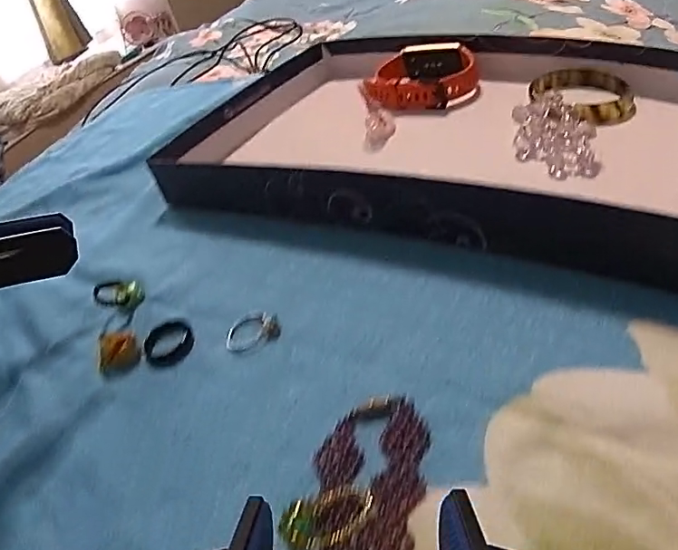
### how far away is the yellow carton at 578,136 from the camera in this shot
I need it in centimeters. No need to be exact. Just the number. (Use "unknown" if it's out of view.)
unknown

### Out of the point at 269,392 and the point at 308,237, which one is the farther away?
point at 308,237

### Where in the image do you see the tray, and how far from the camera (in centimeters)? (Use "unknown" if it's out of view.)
439,219, 22 cm

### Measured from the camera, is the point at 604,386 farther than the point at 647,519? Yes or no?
Yes.

